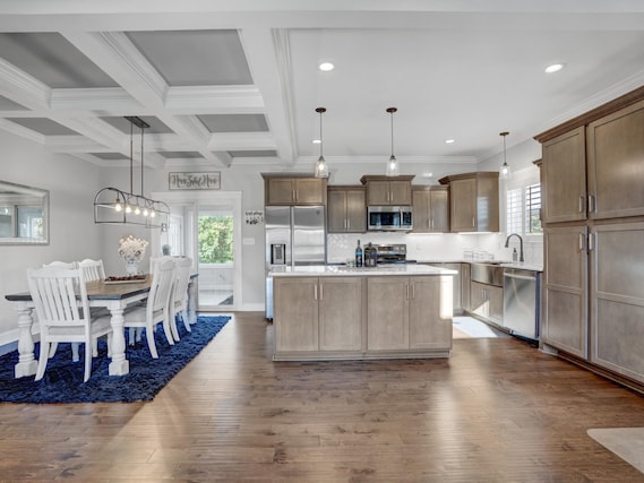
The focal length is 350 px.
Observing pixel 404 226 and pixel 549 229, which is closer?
pixel 549 229

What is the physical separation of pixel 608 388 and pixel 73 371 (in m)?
4.64

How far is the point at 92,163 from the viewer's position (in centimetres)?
586

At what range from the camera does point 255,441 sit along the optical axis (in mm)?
2107

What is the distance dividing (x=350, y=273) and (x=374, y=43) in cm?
200

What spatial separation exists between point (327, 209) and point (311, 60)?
327 cm

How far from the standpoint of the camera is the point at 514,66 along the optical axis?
3.09 m

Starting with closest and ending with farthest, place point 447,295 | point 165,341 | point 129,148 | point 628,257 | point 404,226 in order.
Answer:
point 628,257
point 447,295
point 165,341
point 129,148
point 404,226

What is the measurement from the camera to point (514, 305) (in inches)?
170

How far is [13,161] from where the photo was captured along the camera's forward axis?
4.30 metres

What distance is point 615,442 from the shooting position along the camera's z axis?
2.10 metres

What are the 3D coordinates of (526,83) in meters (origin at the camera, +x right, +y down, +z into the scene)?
(2.00, -1.55, 3.43)

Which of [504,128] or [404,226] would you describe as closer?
[504,128]

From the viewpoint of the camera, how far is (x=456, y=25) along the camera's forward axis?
216cm

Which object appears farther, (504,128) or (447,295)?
(504,128)

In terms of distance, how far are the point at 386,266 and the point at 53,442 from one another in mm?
3295

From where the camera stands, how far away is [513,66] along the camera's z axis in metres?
3.09

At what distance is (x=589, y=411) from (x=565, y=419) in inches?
10.3

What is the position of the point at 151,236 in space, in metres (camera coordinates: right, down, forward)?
(-3.05, -0.08, 6.15)

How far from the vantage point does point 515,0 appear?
2043mm

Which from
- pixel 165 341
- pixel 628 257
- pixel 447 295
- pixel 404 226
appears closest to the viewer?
pixel 628 257

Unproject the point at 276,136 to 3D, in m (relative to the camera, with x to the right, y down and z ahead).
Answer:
(-0.57, -1.33, 4.38)

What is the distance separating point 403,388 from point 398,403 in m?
0.28
